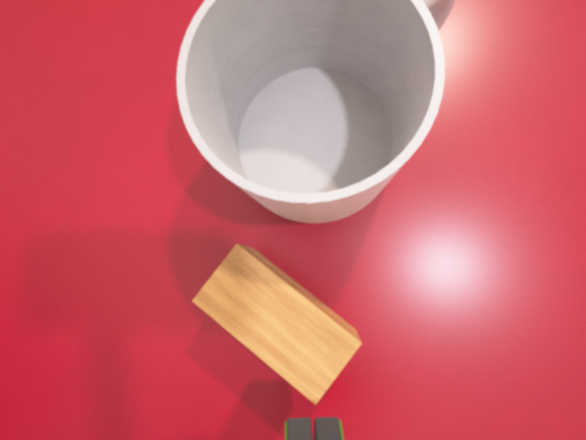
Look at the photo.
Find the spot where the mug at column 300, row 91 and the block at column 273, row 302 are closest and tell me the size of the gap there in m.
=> 0.019 metres
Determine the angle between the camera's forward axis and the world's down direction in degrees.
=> 8°
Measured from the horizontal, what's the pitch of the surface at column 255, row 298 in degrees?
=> 0°
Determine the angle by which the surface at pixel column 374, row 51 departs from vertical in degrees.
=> 2°
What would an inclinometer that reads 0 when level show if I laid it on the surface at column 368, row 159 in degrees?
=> 0°
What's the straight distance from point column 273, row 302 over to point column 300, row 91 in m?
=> 0.107 metres
